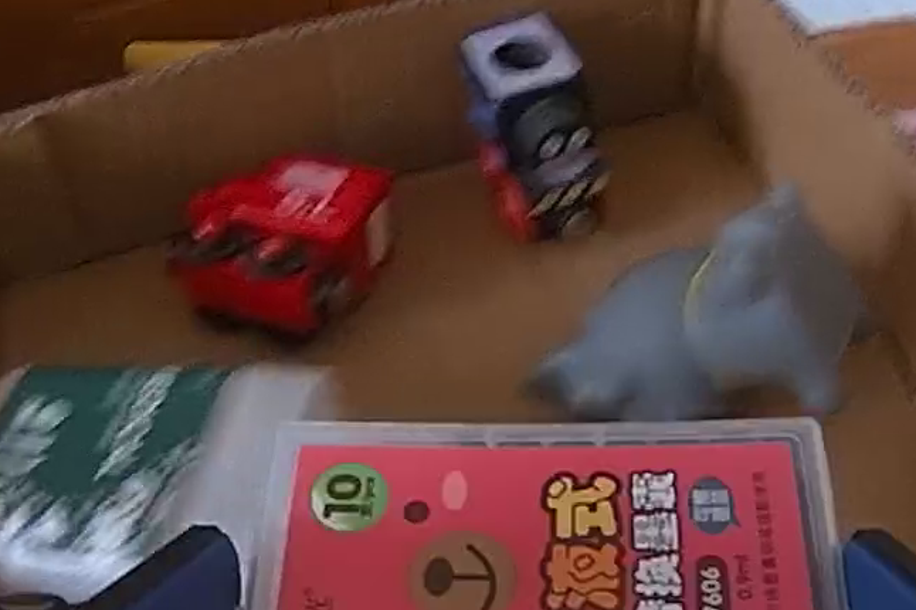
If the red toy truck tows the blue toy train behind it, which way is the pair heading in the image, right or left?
Left.

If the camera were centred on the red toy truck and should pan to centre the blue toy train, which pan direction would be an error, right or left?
Left.

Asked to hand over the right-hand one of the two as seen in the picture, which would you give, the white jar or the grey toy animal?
The grey toy animal.

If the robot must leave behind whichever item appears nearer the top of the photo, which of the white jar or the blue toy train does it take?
The white jar.

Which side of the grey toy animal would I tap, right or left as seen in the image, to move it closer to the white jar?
Right.

